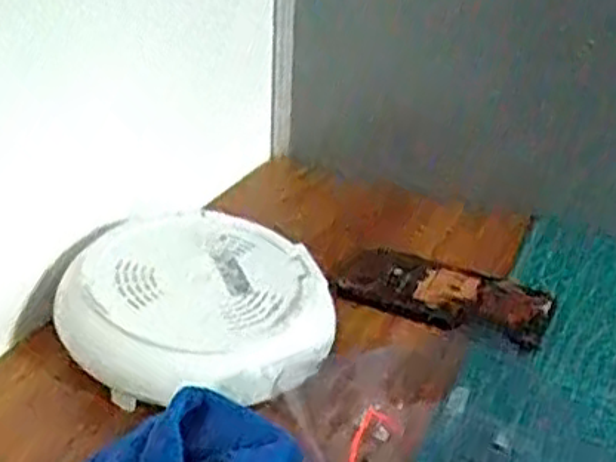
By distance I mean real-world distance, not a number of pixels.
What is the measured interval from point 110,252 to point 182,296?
7.4 cm

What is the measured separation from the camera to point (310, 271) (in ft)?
2.181

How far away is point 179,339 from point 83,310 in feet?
0.232

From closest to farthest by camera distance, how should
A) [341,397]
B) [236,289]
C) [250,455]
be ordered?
[250,455] → [341,397] → [236,289]

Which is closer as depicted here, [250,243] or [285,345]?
[285,345]

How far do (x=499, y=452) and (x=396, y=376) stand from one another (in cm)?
8.4

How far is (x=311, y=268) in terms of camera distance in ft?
2.204

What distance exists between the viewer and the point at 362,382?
1.857 ft

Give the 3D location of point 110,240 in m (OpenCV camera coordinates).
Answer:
(-0.151, 0.007, 0.654)

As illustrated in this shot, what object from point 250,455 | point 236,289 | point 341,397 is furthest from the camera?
point 236,289

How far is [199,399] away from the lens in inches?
19.06

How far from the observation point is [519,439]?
552 mm

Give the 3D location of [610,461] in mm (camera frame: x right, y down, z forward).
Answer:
(196, 149, 548)

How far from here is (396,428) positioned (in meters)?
0.564

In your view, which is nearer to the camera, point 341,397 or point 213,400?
point 213,400

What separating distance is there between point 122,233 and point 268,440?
0.249 metres

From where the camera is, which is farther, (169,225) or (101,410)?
(169,225)

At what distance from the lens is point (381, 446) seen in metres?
0.553

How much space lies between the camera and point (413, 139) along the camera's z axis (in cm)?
67.0

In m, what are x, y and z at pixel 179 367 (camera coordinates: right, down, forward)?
(-0.085, 0.090, 0.565)

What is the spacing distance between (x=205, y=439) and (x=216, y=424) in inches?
0.50

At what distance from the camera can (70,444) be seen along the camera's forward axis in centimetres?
56.8

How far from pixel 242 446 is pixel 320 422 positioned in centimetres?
8.5
